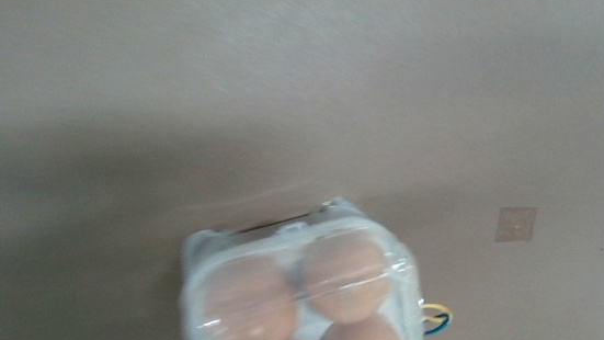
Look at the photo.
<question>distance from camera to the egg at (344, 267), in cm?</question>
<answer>18.1</answer>
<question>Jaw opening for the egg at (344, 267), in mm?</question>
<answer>37</answer>
